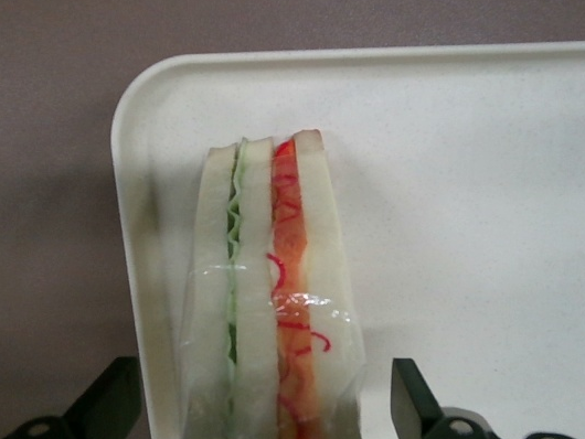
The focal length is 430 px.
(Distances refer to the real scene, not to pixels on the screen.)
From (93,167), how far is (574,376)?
0.792ft

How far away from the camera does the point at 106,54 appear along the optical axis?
0.17 m

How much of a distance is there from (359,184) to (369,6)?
0.07 meters

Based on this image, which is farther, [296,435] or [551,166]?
[551,166]

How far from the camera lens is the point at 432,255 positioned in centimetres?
18.8

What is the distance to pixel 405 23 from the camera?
17.0cm

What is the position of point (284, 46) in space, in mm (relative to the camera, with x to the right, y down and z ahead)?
(-3, -69, 173)

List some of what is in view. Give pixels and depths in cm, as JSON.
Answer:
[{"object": "sandwich", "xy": [270, 322], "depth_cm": 12.7}, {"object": "cream tray", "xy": [475, 201], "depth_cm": 18.3}]

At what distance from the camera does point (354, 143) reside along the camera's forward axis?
0.587 feet

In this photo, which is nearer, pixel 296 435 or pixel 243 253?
pixel 296 435

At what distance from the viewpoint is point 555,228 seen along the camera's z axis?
0.609 ft

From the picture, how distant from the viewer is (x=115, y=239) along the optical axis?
19.0 cm

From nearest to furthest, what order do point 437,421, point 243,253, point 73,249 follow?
point 437,421
point 243,253
point 73,249

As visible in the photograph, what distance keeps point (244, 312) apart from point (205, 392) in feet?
0.08

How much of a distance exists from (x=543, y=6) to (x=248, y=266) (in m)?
0.15

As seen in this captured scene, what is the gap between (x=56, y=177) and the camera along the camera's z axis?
18.5 cm

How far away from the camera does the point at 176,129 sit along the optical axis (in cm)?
17.7

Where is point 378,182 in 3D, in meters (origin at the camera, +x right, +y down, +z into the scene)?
(0.036, -0.016, 0.182)
